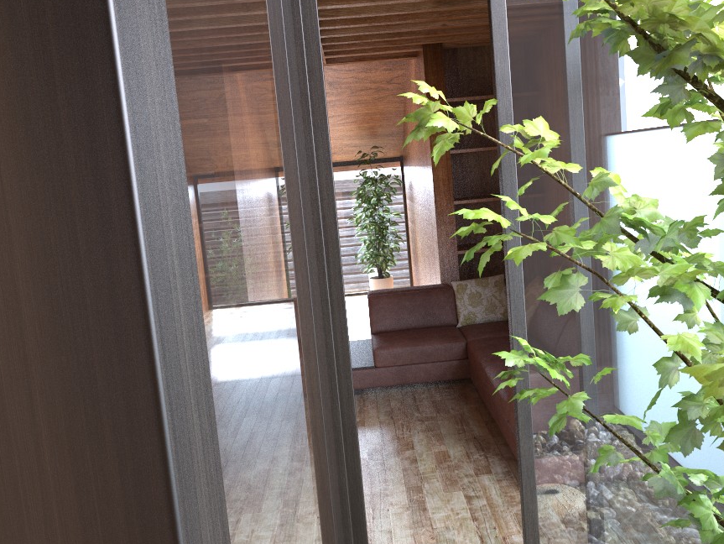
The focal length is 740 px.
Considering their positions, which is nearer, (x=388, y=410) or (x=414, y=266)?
(x=388, y=410)

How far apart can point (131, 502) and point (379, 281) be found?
7902 millimetres

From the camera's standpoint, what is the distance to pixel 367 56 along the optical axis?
5829 millimetres

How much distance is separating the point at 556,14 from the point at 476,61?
378cm

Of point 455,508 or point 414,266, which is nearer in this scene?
point 455,508

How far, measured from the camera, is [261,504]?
782 mm

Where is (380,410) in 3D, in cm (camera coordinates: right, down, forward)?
(11, 84, 453)

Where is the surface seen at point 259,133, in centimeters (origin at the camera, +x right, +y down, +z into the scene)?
(-15, -20, 106)

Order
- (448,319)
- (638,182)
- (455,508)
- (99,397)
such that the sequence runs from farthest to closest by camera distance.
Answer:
1. (448,319)
2. (455,508)
3. (638,182)
4. (99,397)

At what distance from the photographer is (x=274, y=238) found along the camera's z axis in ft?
3.73

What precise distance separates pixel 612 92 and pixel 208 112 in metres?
1.80

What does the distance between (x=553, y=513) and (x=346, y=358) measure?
845 mm

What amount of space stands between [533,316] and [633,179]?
52cm

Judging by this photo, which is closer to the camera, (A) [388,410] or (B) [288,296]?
(B) [288,296]

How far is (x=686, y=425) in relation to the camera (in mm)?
1347

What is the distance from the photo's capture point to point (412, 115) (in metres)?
1.62

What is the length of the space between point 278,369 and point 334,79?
20.9ft

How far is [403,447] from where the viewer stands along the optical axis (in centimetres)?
391

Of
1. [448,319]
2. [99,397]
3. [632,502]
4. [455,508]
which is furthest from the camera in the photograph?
[448,319]

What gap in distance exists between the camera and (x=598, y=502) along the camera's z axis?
238cm

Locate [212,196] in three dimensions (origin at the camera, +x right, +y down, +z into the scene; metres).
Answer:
(-0.13, -0.07, 0.67)

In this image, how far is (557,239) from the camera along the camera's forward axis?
1.29 meters

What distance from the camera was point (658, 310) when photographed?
90.4 inches
